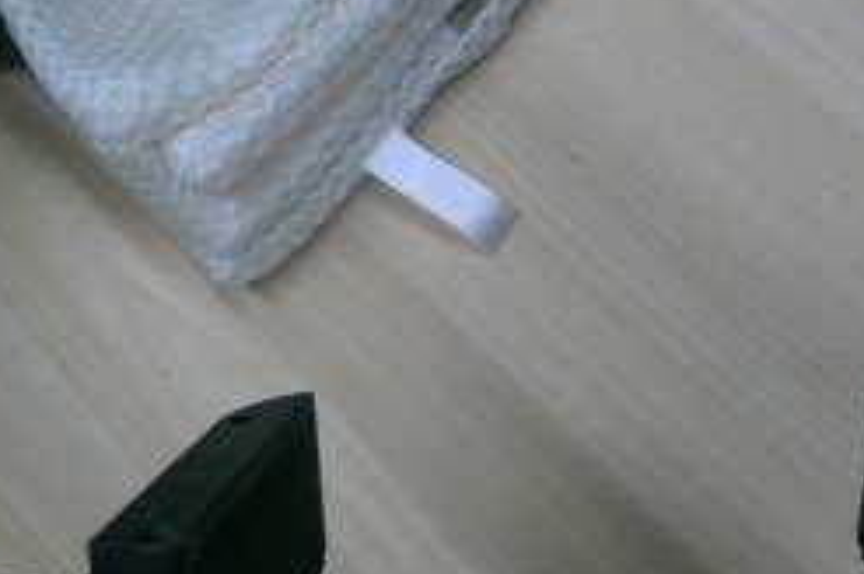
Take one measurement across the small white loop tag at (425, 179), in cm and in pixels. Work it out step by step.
Physical size ≈ 3.3 cm
Edge pixels: (377, 147), (508, 234)
Apparent size = √((508 − 377)² + (234 − 147)²) = 157 px
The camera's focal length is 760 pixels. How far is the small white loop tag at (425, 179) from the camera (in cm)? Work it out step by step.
Distance = focal length × physical size ÷ apparent size = 760 × 3.3 ÷ 157 = 16.0 cm
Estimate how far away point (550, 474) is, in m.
0.147
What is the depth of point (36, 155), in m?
0.171
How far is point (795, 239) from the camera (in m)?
0.146
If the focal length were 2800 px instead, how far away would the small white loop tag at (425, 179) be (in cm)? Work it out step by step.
Distance = focal length × physical size ÷ apparent size = 2800 × 3.3 ÷ 157 = 58.9 cm
